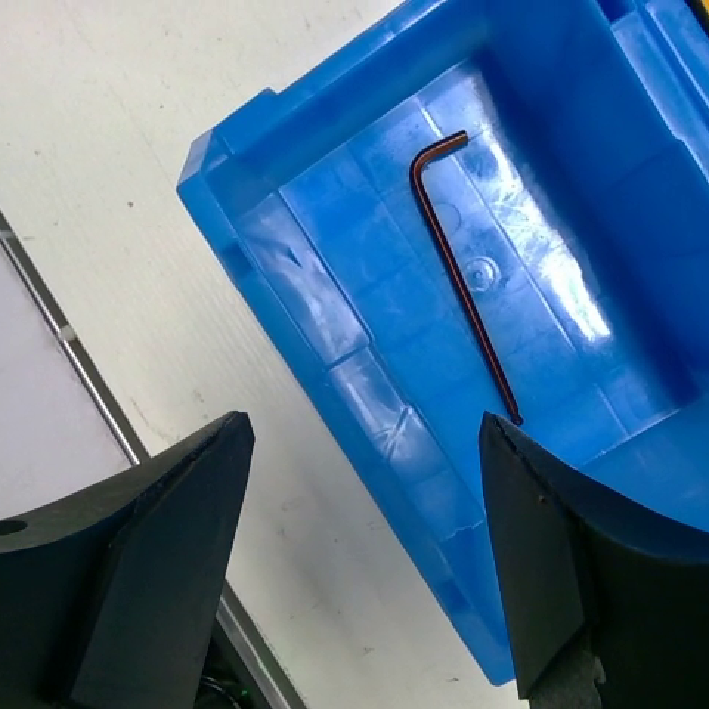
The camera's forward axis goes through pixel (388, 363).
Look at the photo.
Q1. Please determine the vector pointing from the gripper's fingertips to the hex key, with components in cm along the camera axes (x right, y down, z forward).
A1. (3.6, -12.3, 13.1)

